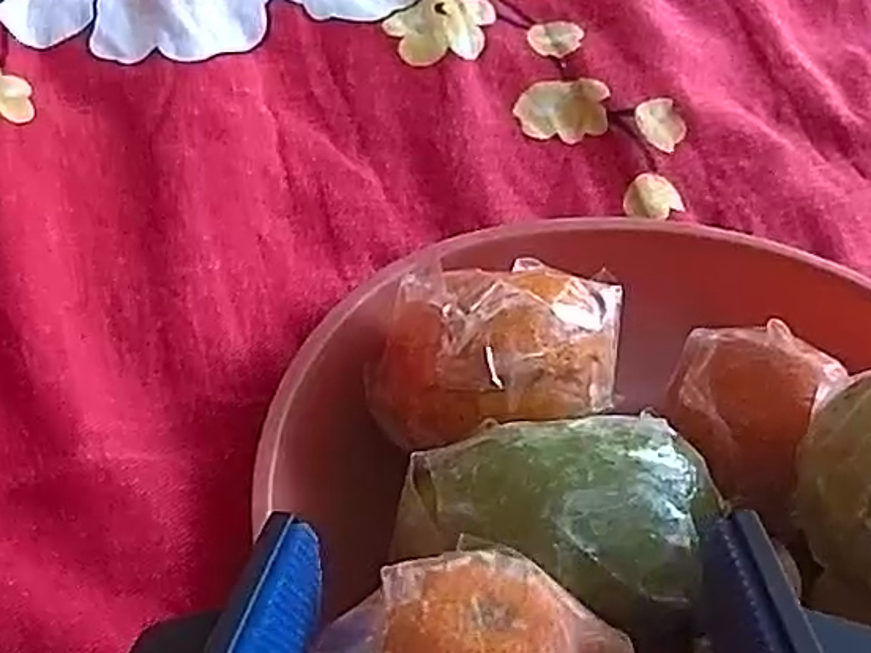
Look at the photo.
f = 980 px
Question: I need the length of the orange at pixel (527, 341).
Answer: approx. 44 millimeters

